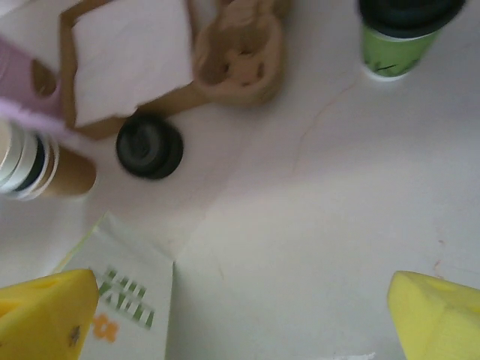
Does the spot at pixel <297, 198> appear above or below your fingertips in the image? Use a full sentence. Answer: In the image, the spot at pixel <297, 198> is above the fingertips.
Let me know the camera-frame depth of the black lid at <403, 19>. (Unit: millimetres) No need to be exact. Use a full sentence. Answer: The black lid at <403, 19> sits 248 millimetres from the camera.
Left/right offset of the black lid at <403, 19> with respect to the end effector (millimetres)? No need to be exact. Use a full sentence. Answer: The left/right gap between the gripper fingers and the black lid at <403, 19> measures 137 millimetres right.
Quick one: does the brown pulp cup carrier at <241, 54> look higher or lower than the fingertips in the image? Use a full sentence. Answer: In the image, the brown pulp cup carrier at <241, 54> appears higher than the fingertips.
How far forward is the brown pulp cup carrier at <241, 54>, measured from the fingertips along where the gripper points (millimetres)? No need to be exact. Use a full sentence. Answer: For the fingertips to be even with the brown pulp cup carrier at <241, 54>, the arm must advance 341 millimetres.
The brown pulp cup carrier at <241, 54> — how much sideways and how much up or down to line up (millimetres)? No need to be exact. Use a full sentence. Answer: To point right at the brown pulp cup carrier at <241, 54>, I need to shift 2 millimetres left and 47 millimetres up.
